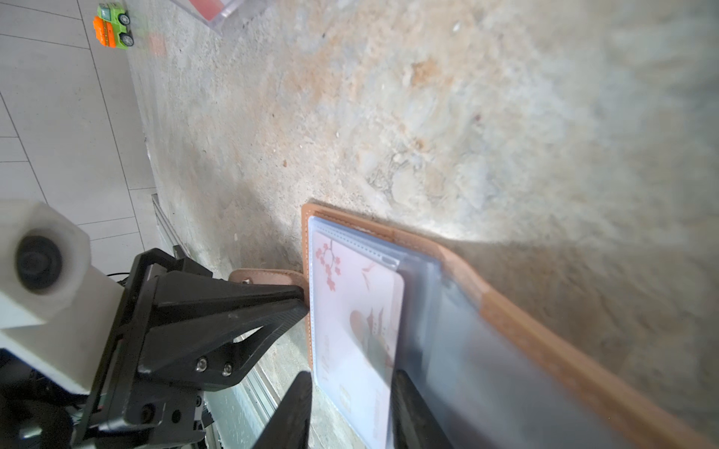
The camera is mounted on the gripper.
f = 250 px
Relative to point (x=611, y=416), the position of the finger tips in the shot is higher.
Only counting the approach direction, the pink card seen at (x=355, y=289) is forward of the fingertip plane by 24 millimetres.
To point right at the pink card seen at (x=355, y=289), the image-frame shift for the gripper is up.
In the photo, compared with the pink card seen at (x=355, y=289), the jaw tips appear lower.
